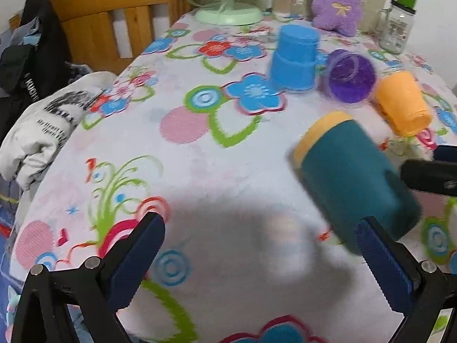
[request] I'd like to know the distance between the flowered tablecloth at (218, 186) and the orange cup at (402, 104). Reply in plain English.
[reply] Close to 0.24 metres.
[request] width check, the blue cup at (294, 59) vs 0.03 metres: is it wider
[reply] yep
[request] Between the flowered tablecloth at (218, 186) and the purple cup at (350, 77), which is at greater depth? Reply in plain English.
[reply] The purple cup.
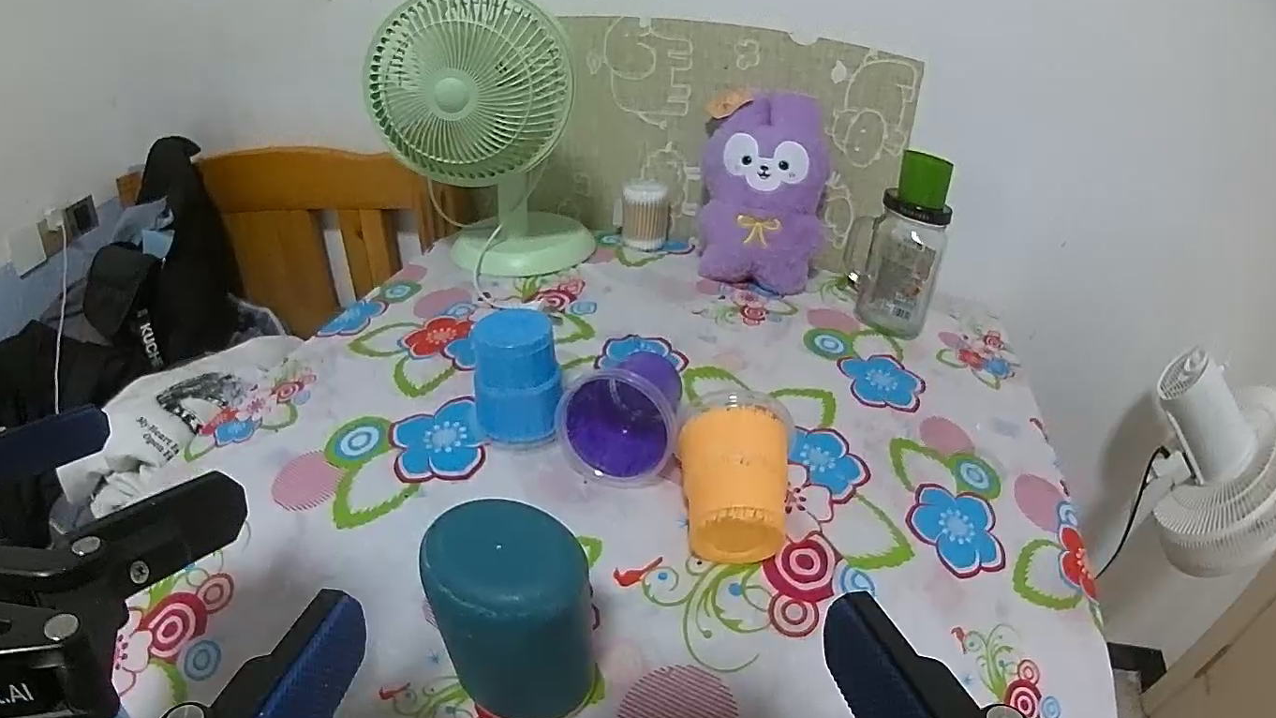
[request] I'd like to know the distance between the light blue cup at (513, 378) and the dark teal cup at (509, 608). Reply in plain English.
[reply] Close to 0.21 metres.
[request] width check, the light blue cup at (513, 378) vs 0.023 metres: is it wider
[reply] yep
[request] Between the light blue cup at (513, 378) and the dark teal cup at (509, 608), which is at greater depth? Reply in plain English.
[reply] The light blue cup.
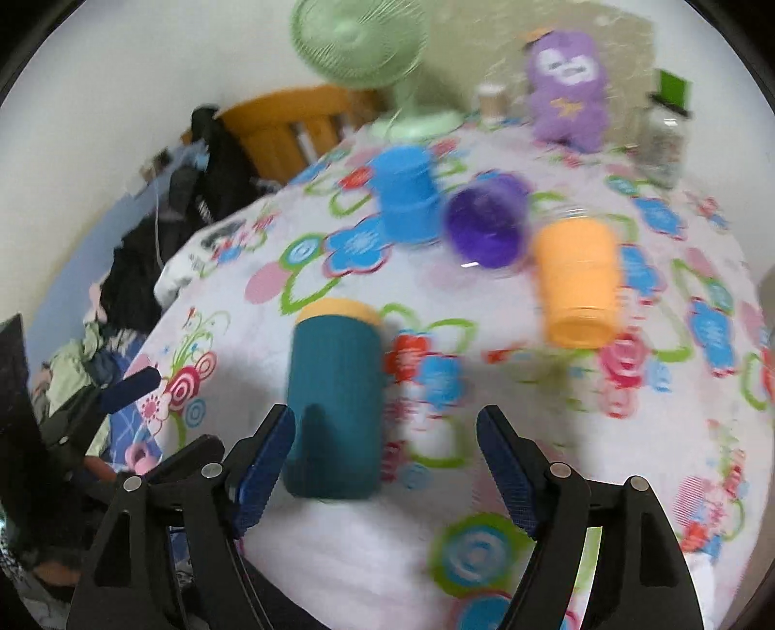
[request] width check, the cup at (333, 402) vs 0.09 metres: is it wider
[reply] nope
